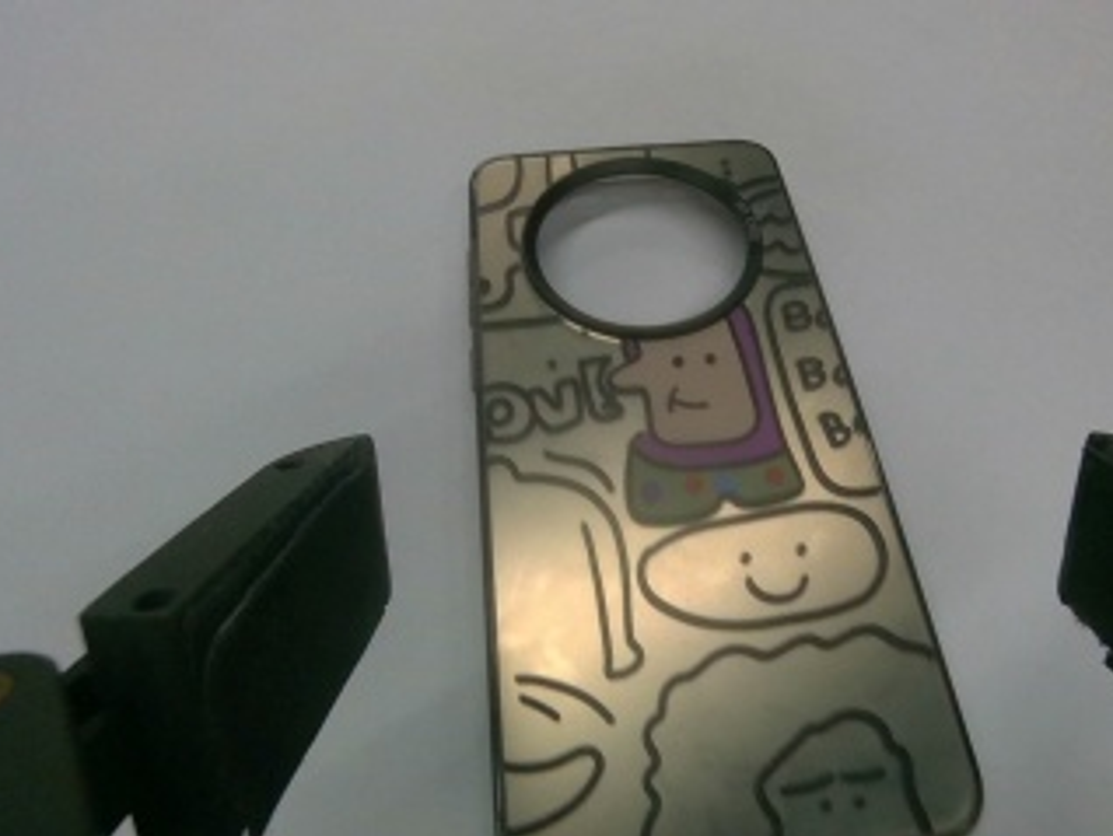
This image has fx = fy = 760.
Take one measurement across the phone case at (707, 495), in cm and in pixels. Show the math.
Real size ≈ 7.7 cm
Endpoints: (485, 507), (883, 486)
Size in the image = √((883 - 485)² + (507 - 486)²) = 399 px
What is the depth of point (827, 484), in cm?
14.9
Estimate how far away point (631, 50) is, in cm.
23.6
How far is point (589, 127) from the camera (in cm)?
21.8
